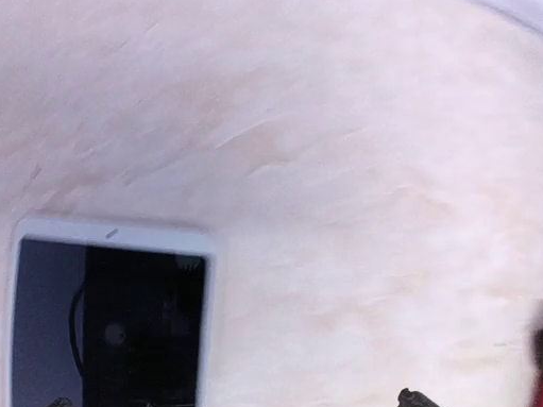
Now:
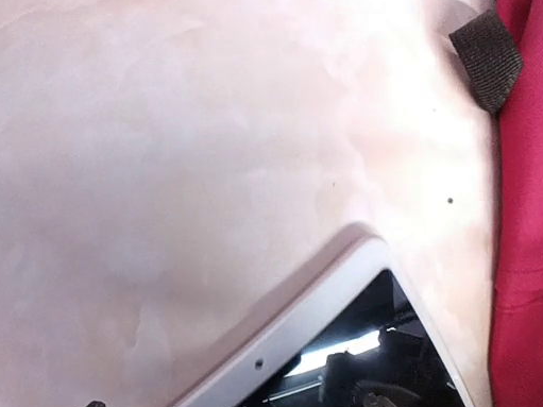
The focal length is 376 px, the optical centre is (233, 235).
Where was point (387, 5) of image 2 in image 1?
[490, 380]
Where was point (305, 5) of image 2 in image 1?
[449, 394]
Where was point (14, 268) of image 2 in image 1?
out of view
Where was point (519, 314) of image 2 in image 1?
out of view
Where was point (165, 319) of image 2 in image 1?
out of view
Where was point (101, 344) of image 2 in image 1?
out of view
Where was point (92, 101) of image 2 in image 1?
out of view
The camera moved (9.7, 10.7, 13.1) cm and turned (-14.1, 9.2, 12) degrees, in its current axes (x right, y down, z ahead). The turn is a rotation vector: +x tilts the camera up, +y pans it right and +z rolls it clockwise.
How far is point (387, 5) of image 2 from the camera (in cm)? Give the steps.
Same point in image 1: (490, 380)
Lens distortion: too large to triangulate
Depth ≈ 12.9 cm
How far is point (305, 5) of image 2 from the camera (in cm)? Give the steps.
Same point in image 1: (449, 394)
Lens distortion: too large to triangulate
Depth ≈ 11.9 cm
